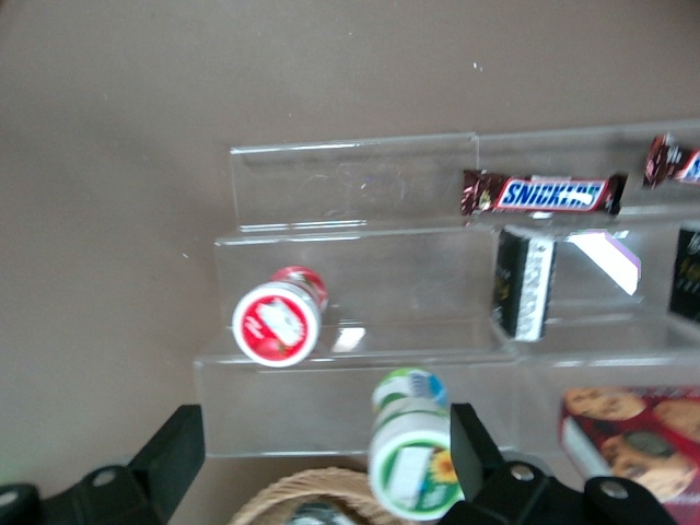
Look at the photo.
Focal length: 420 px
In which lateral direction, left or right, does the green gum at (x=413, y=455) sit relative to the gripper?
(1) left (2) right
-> 2
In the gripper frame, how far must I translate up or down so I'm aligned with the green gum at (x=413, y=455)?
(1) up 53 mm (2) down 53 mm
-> 2
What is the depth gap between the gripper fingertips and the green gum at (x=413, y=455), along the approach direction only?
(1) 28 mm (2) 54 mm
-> 2
